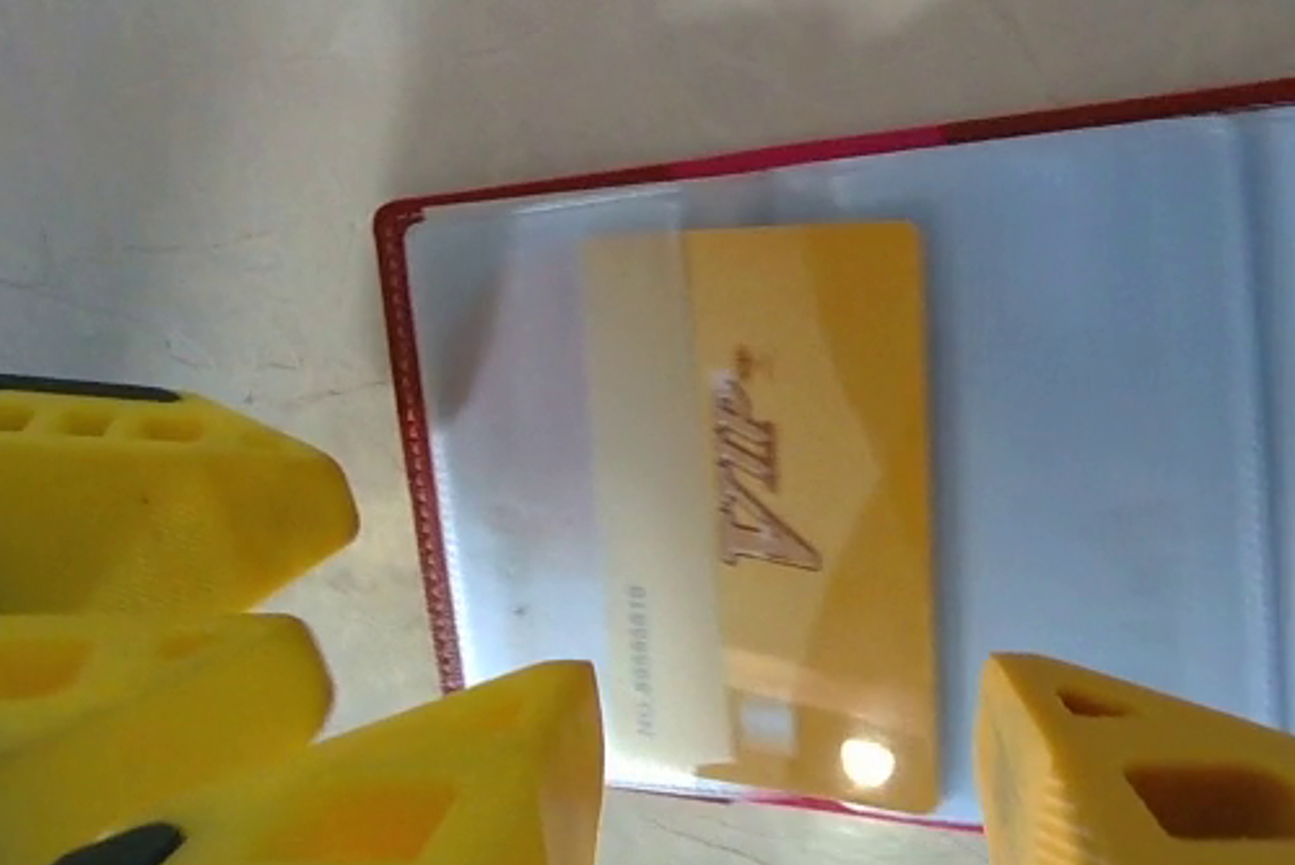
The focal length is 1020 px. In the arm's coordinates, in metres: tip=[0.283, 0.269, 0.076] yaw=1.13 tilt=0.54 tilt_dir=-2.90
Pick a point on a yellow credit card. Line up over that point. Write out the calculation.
Yellow credit card: at (769, 497)
Where the gripper would land: (921, 562)
Gap right in the picture: about -0.022 m
Gap up in the picture: about 0.007 m
Picture right, in the arm's axes = (cos(yaw), sin(yaw)) = (cos(1.13), sin(1.13)) = (0.427, 0.904)
Picture up, in the arm's axes = (-sin(yaw), cos(yaw)) = (-0.904, 0.427)
Move = gap right * picture right + gap up * picture up = -0.022 * (0.427, 0.904) + 0.007 * (-0.904, 0.427) = (-0.016, -0.017) m
Target = tip + move = (0.283, 0.269) + (-0.016, -0.017) = (0.267, 0.252) m
Length of the move = sqrt((-0.016)^2 + (-0.017)^2) = 0.023 m
Lined up before moving (within 0.02 m)? 0.023 >= 0.02, so no
